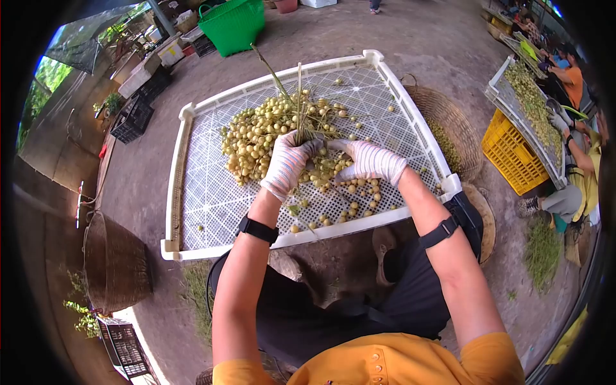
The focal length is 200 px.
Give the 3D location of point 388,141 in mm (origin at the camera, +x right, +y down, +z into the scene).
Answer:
(204, -128, 497)

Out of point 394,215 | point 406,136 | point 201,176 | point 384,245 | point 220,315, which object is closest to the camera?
point 220,315

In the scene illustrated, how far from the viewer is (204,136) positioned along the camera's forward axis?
60.0 cm

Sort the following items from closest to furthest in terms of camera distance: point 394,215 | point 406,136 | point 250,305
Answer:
point 250,305 → point 394,215 → point 406,136

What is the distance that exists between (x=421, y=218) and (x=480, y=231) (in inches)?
4.91

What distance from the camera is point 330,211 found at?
1.486ft

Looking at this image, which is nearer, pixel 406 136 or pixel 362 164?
pixel 362 164

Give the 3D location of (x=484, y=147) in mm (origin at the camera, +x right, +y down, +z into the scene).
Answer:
(886, -217, 719)

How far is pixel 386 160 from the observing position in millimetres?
306

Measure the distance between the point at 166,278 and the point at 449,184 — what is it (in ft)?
4.104

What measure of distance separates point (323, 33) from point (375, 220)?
5.116ft

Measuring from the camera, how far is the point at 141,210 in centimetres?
89.8

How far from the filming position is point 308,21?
1.380 m

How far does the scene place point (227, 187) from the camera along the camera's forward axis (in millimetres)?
520

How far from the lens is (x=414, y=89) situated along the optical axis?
71.1 cm

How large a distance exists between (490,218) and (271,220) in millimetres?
727

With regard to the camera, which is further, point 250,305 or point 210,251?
point 210,251

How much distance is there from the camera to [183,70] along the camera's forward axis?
141.7 cm

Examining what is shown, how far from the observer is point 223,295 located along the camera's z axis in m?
0.235

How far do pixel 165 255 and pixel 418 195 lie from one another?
0.590 m

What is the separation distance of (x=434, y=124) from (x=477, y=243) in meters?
0.746

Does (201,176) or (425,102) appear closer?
(201,176)

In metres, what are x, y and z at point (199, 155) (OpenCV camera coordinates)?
(-0.382, -0.115, 0.576)
